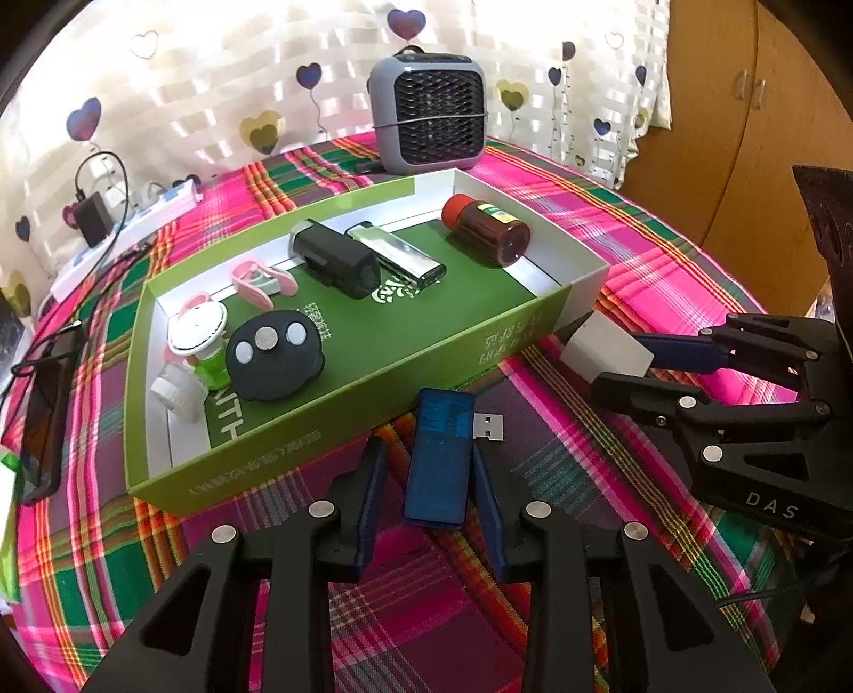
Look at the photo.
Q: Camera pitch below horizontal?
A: 50°
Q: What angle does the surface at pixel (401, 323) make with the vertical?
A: 89°
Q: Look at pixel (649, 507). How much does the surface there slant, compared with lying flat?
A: 0°
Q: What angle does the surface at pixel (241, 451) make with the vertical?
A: 1°
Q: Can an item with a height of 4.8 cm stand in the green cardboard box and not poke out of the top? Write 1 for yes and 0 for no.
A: 0
